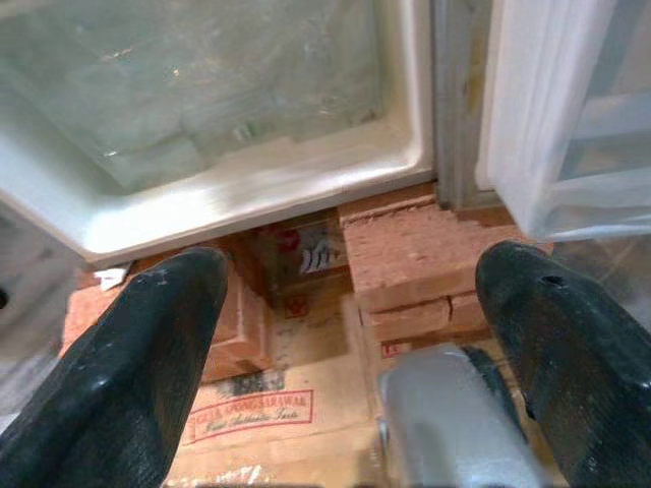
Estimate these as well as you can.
From the viewpoint of this photo, point (352, 434) is 54.2 cm away.
Point (230, 58) lies at roughly 40.4 cm from the camera.
Point (46, 126) and point (173, 439) differ in depth, and the closer of them is point (173, 439).
